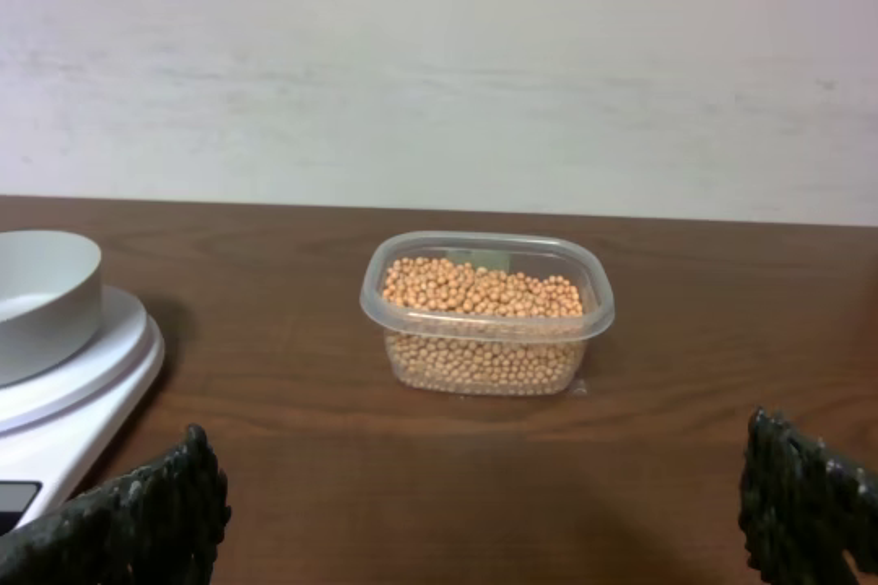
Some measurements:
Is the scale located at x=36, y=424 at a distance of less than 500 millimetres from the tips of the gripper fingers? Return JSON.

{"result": true}

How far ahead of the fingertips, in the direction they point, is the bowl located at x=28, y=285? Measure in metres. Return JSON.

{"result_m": 0.241}

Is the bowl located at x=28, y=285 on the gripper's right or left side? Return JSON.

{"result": "left"}

